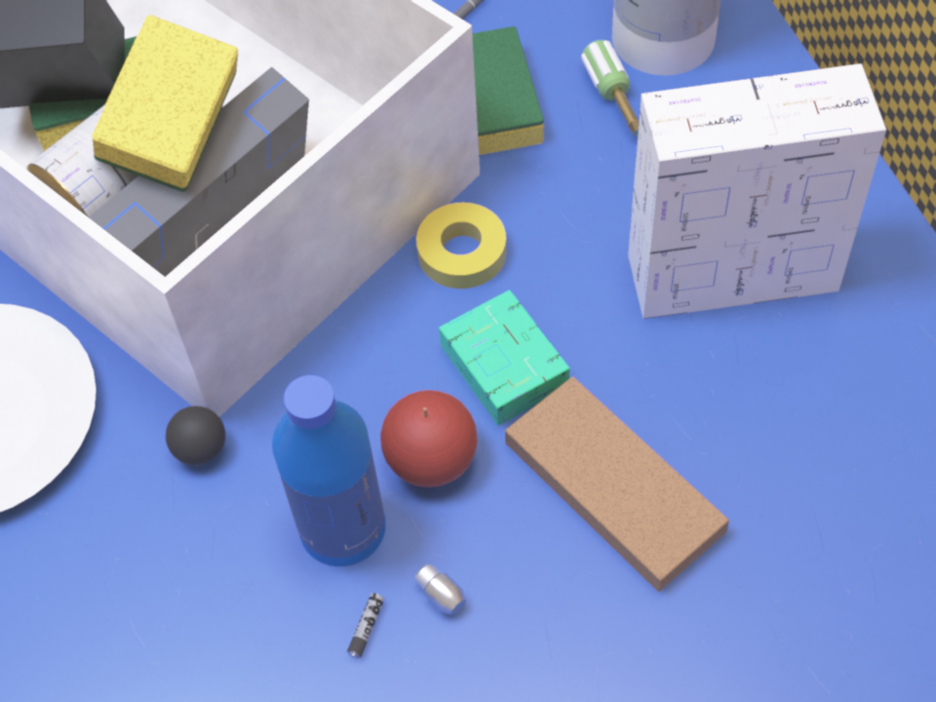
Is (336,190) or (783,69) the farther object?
(783,69)

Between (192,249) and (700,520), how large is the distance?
0.45m

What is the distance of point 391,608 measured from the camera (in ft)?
3.40

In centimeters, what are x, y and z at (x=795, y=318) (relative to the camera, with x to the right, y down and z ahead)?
(24.7, -2.5, 114.7)

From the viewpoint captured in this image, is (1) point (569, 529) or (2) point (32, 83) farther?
(2) point (32, 83)

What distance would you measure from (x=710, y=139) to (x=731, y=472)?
9.50 inches

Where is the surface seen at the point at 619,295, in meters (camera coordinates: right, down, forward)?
(0.116, -0.042, 1.164)

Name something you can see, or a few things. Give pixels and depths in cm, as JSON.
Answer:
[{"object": "box", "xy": [751, 188], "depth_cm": 103.1}, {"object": "sponge", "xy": [504, 93], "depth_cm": 123.7}]

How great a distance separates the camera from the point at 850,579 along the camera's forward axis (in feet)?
3.39

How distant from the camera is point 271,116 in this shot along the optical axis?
1.15 m

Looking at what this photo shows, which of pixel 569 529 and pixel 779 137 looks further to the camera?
pixel 569 529

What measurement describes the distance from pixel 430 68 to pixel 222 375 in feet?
0.87

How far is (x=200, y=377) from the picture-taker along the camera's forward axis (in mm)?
1070

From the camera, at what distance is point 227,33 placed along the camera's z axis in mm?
1322

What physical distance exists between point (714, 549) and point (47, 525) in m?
0.47

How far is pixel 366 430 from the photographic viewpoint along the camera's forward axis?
0.96 metres

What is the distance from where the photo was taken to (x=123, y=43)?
1245 mm

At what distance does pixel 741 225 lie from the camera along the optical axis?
106.6cm
